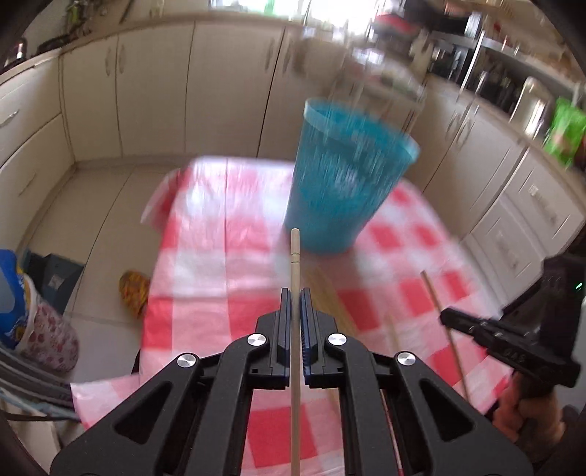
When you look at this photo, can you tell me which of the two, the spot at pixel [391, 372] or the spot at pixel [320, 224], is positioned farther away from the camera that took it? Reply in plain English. The spot at pixel [320, 224], I'd say.
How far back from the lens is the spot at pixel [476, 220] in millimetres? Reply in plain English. I'd estimate 661mm.
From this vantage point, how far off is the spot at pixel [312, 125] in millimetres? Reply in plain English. It's roughly 185mm from the lens.
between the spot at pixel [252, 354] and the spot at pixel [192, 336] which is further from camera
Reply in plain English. Looks like the spot at pixel [192, 336].
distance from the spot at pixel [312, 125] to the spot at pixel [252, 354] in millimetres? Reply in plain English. Roughly 186mm in a straight line.
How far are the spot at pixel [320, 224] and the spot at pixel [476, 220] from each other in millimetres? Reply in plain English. Looks like 808mm.
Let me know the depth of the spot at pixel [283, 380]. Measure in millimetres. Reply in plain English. The spot at pixel [283, 380] sits about 64mm away.
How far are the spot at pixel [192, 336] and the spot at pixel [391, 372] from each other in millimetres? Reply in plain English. It comes to 173mm.
